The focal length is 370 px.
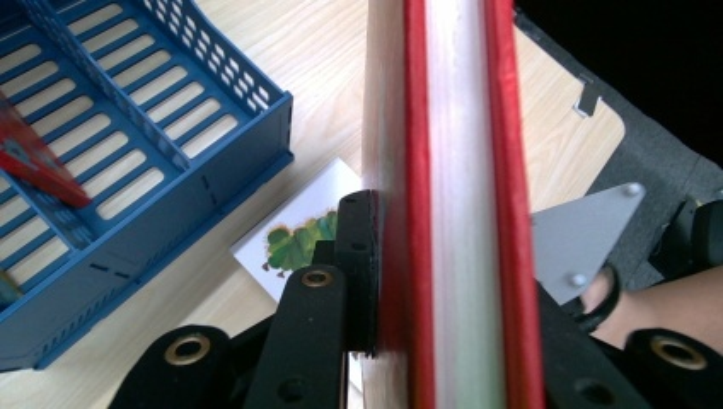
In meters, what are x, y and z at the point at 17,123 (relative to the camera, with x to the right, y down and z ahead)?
(-0.261, -0.061, 0.280)

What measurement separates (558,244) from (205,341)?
0.18 meters

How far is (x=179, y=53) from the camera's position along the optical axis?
358 millimetres

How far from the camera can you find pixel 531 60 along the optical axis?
453 millimetres

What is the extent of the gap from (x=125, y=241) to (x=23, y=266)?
0.400ft

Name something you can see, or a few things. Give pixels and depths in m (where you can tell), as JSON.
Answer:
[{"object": "caterpillar book", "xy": [297, 230], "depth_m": 0.315}, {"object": "red book", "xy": [461, 171], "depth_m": 0.050}, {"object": "blue file rack", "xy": [169, 128]}]

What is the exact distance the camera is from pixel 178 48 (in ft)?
1.18

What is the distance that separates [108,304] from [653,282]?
4.586 feet

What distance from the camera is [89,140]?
0.32 meters

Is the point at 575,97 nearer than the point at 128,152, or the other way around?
the point at 128,152

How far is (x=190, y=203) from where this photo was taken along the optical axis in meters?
0.26

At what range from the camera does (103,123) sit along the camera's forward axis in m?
0.33

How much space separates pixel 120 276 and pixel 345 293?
9.95 inches

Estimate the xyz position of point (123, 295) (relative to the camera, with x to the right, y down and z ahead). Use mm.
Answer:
(-182, 71, 282)

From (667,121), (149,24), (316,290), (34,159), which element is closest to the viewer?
(316,290)

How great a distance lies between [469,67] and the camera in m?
0.05

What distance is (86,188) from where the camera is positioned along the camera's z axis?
0.31 meters

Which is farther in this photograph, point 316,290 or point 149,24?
point 149,24
